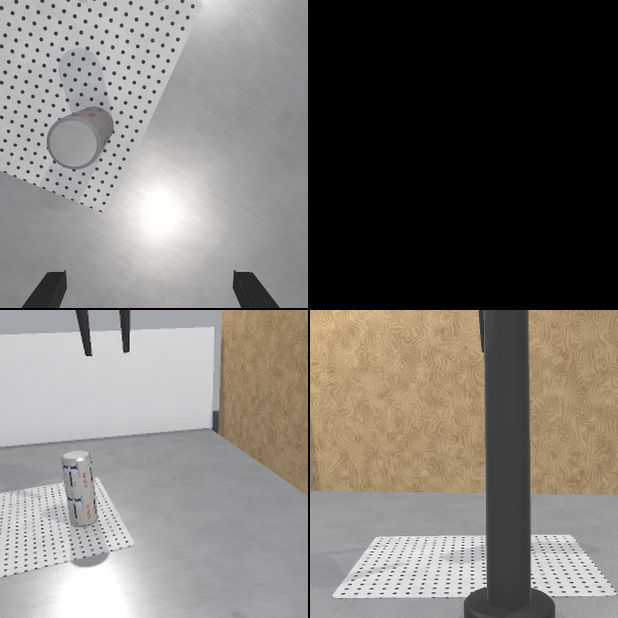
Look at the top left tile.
- deeper of the point at [18, 143] and the can at pixel [79, 137]: the point at [18, 143]
- deeper of the point at [238, 205] and the point at [86, 130]: the point at [238, 205]
- deeper of the point at [185, 306] and the point at [270, 71]: the point at [185, 306]
- the point at [14, 169] distance to camera: 42 centimetres
